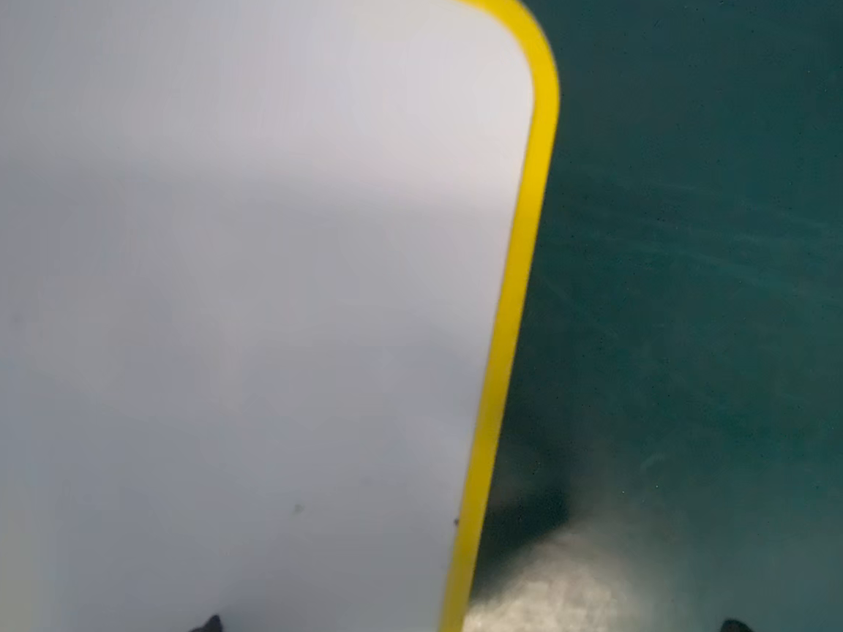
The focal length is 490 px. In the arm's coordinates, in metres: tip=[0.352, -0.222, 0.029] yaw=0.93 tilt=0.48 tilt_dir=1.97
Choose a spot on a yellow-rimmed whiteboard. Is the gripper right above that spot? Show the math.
Yellow-rimmed whiteboard: at (154, 257)
Where the gripper would land: (450, 581)
Error right in the image ~ -0.056 m
Error up in the image ~ 0.067 m
Image right, in the arm's axes = (cos(yaw), sin(yaw)) = (cos(0.93), sin(0.93)) = (0.598, 0.802)
Image up, in the arm's axes = (-sin(yaw), cos(yaw)) = (-0.802, 0.598)
Move = error right * image right + error up * image up = -0.056 * (0.598, 0.802) + 0.067 * (-0.802, 0.598) = (-0.087, -0.005) m
Goal = tip + move = (0.352, -0.222) + (-0.087, -0.005) = (0.265, -0.227) m
Distance to move = sqrt((-0.087)**2 + (-0.005)**2) = 0.087 m
Lined up (within 0.02 m)? 0.087 >= 0.02, so no
